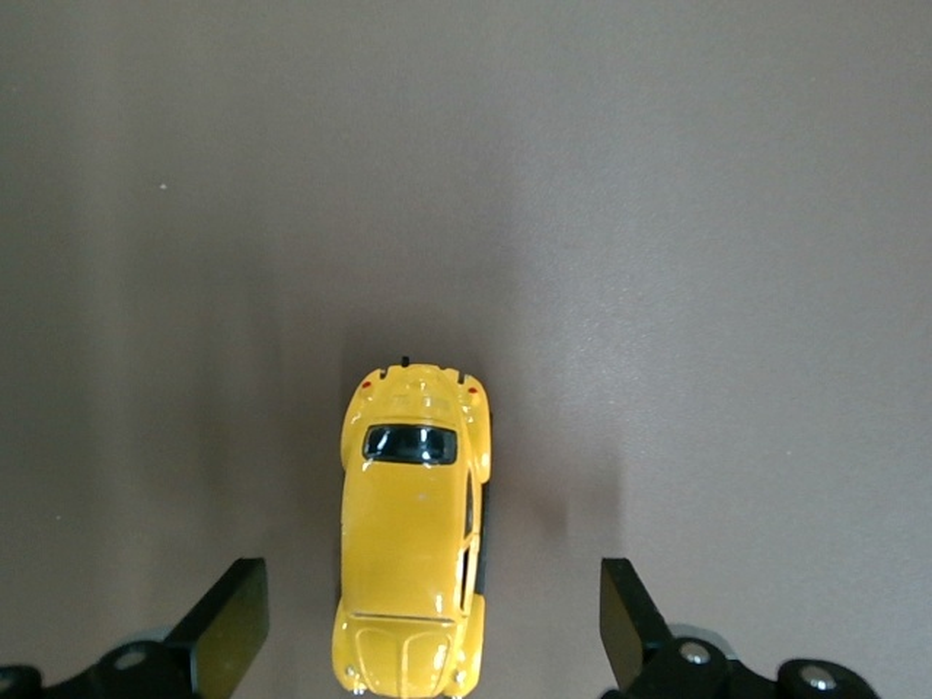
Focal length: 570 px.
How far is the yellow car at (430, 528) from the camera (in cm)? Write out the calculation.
Actual span ≈ 4.1 cm
Edges: (343, 525), (483, 531)
Span in the image = √((483 − 343)² + (531 − 525)²) = 140 px
Depth = focal length × actual span ÷ span in the image = 570 × 4.1 ÷ 140 = 16.7 cm
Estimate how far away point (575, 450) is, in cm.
18.5
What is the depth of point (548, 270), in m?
0.18
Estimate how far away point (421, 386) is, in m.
0.17
